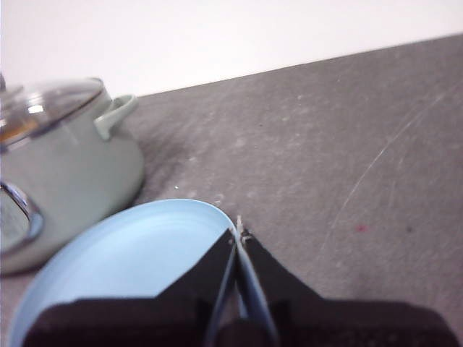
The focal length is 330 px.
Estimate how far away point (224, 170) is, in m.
0.43
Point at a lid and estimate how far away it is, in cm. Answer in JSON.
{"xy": [32, 108], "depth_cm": 46.4}
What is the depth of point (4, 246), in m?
0.31
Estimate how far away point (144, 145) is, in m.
0.58
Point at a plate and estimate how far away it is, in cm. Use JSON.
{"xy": [137, 251], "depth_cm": 33.2}
